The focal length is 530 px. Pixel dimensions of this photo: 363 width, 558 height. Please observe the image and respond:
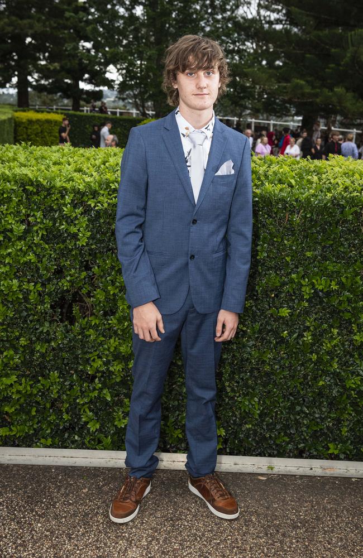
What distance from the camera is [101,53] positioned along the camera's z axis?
3011cm

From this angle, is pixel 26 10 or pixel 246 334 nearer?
pixel 246 334

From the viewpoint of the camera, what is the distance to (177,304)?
2676 mm

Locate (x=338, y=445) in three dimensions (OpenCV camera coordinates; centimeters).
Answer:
(103, 110, 345)

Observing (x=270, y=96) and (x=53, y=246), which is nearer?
(x=53, y=246)

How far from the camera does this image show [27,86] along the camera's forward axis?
40.3m

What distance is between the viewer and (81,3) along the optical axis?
36688 millimetres

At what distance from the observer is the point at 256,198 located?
10.0 feet

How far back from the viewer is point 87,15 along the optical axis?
108 ft

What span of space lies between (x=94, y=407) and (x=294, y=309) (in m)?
1.43

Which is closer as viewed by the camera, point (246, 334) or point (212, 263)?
point (212, 263)

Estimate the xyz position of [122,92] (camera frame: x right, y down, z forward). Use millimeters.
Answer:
(-3422, -10851, 30516)

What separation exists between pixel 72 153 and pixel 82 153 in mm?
116

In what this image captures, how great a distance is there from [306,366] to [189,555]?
1298 millimetres

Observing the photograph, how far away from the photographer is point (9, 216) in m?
3.05

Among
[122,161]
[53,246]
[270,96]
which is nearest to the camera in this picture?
[122,161]

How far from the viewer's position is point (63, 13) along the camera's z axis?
38.0 meters

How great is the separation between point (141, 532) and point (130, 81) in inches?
1142

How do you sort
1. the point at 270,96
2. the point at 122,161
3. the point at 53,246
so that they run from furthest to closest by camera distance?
the point at 270,96
the point at 53,246
the point at 122,161

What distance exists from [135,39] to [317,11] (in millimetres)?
10504

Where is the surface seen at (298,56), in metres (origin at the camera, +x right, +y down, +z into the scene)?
(5.67, -10.78, 25.45)

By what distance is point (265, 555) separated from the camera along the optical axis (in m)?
2.66

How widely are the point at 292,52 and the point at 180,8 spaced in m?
7.21
